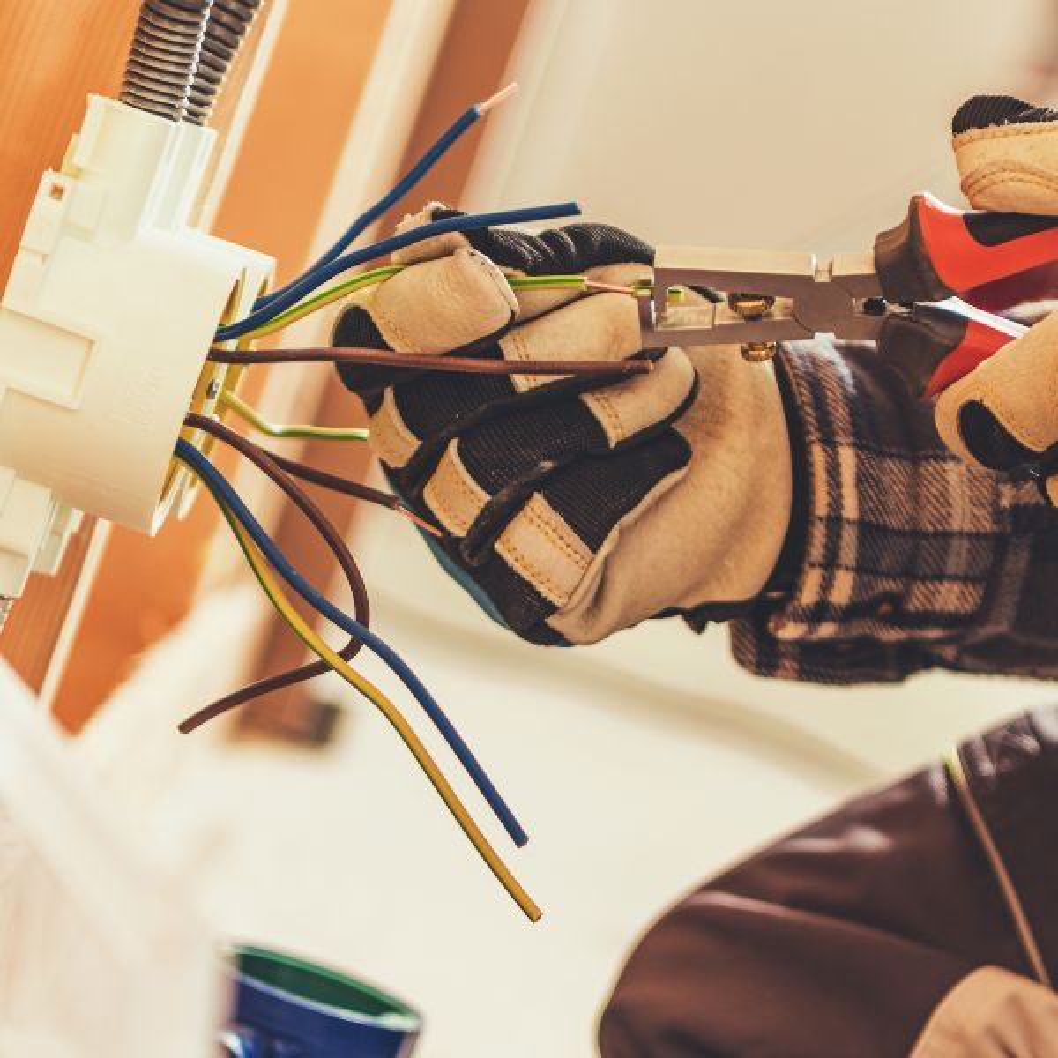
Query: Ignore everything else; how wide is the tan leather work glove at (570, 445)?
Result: Around 12 cm.
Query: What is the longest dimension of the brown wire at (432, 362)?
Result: Around 10 cm.
